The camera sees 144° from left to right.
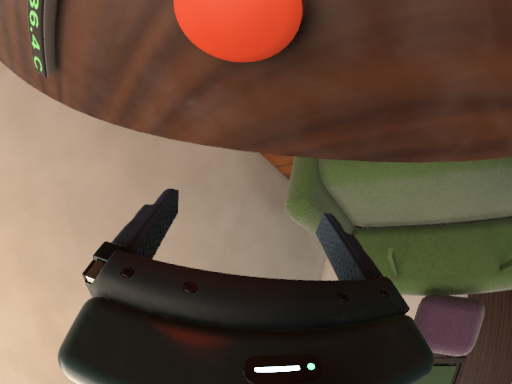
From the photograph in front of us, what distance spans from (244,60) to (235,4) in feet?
0.105

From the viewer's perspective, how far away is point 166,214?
119 mm

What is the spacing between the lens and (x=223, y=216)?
1.235 metres

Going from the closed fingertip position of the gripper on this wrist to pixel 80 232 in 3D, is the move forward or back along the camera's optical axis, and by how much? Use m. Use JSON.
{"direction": "forward", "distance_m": 0.484}

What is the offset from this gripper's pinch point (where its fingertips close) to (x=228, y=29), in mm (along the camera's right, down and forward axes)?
(-9, -89, -82)

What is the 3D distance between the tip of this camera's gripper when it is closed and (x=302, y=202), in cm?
85.0

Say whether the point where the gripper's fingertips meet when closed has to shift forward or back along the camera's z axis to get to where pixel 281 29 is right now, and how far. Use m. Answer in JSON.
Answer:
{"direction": "back", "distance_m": 0.086}

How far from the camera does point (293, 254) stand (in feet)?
5.770

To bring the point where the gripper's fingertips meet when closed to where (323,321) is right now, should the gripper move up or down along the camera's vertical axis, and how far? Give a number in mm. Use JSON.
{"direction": "down", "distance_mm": 22}

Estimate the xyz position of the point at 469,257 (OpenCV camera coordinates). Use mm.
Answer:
(1328, 407, 712)

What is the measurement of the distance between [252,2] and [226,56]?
33mm

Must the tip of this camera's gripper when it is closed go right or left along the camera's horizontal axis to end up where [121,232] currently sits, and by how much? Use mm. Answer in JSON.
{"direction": "left", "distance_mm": 62}

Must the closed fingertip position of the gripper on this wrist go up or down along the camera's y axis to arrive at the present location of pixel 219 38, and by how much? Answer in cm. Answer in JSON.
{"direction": "up", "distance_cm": 8.8}

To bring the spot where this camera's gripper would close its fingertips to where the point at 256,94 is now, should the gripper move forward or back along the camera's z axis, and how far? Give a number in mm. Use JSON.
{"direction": "back", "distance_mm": 21}

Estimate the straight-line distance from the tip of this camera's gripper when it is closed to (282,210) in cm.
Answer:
155.7

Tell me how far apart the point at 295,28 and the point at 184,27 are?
53 mm

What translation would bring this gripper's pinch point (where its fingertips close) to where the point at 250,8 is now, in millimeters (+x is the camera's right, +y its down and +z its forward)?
(1, -91, -93)

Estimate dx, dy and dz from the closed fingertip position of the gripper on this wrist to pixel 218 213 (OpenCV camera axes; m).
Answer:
(-0.223, 0.114, 1.058)

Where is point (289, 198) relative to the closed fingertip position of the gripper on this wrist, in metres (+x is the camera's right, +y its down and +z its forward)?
(0.173, 0.017, 0.865)

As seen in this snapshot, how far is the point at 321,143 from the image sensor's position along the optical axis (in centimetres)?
16.0
